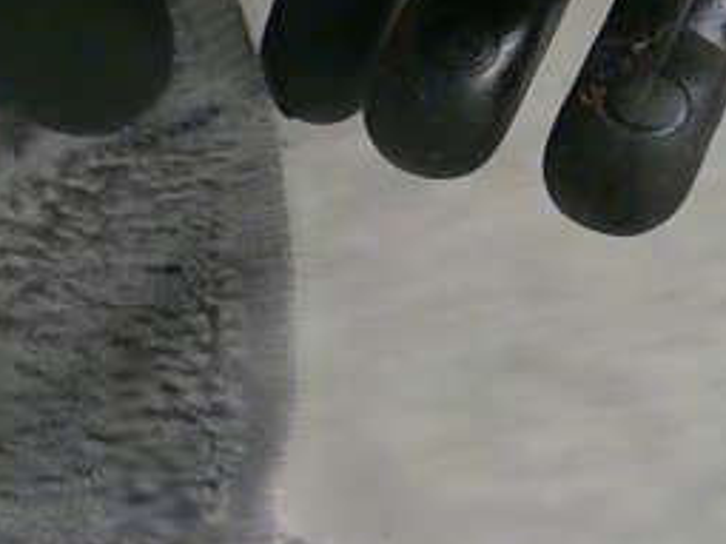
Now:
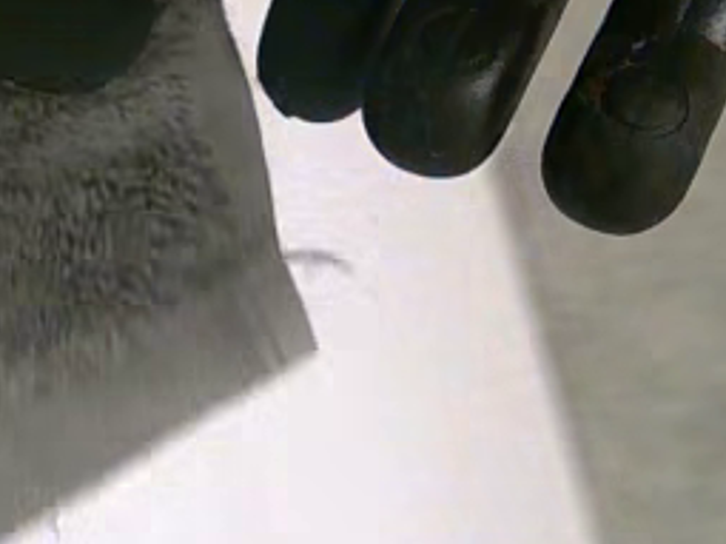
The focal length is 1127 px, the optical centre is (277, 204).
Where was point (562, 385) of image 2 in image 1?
out of view
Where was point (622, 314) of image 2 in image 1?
out of view
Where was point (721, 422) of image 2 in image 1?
out of view
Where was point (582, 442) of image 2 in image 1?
out of view
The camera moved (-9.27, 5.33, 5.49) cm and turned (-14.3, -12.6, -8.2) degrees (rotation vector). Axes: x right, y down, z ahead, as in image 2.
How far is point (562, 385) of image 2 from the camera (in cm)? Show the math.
Same point in image 1: out of view, so can't triangulate
Estimated depth ~ 58.6 cm
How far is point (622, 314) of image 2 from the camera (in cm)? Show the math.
Same point in image 1: out of view, so can't triangulate
Estimated depth ~ 57.0 cm
